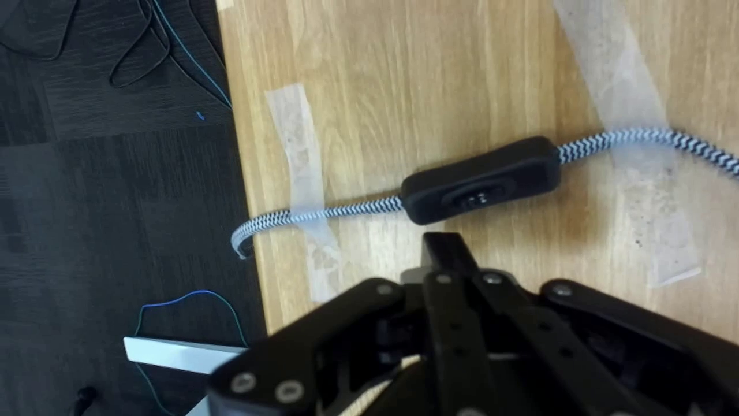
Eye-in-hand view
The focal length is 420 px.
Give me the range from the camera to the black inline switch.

About 5.8 in

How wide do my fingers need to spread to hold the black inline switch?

About 0.7 in

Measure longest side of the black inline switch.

About 2.2 in

